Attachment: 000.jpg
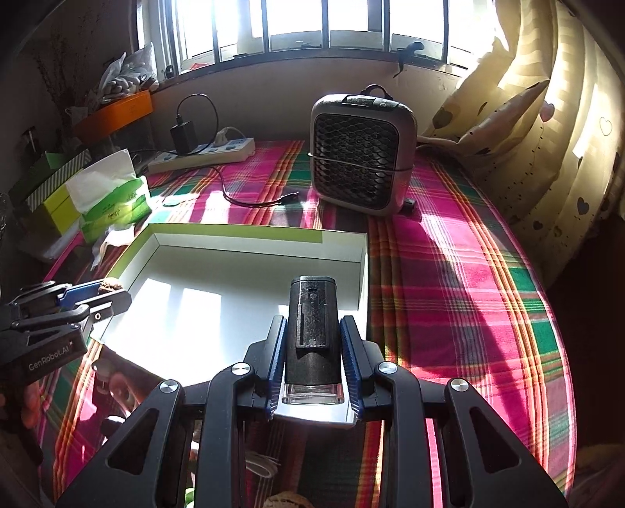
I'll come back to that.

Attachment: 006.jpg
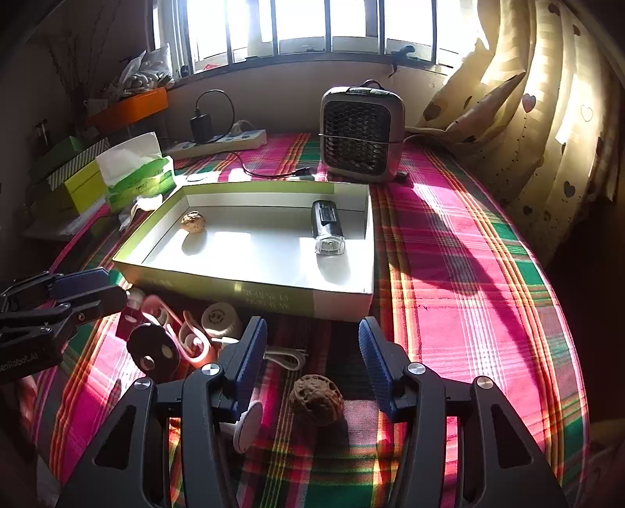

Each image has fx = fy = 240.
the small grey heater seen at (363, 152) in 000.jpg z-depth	0.218 metres
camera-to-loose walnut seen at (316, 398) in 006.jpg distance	0.109 metres
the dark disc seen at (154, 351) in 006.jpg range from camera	0.133 metres
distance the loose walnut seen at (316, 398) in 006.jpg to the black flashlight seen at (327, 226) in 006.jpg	0.147 metres
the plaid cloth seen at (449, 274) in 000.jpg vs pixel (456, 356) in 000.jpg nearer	Pixel (456, 356) in 000.jpg
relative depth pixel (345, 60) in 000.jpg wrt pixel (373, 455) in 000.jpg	0.277 metres
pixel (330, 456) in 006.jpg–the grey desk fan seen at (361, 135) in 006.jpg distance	0.327 metres
